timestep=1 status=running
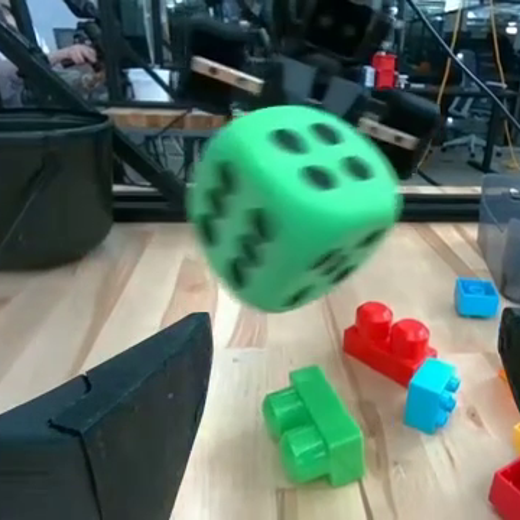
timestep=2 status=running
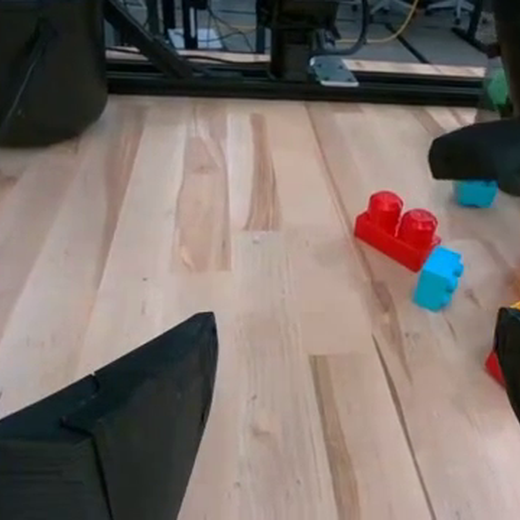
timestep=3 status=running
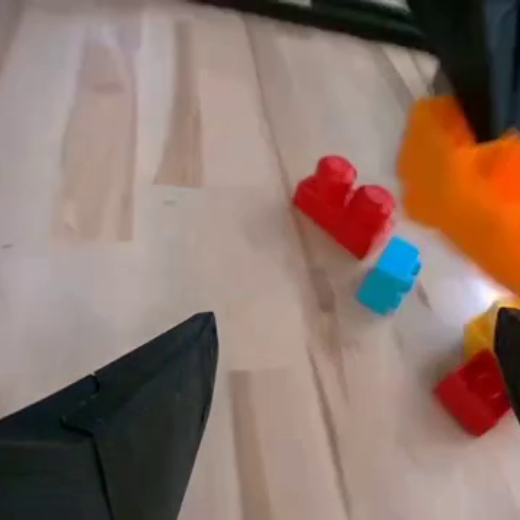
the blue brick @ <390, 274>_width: 2.7 cm
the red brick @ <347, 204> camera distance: 30.6 cm
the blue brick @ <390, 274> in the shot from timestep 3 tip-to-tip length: 4.6 cm
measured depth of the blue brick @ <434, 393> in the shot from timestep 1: 27.5 cm
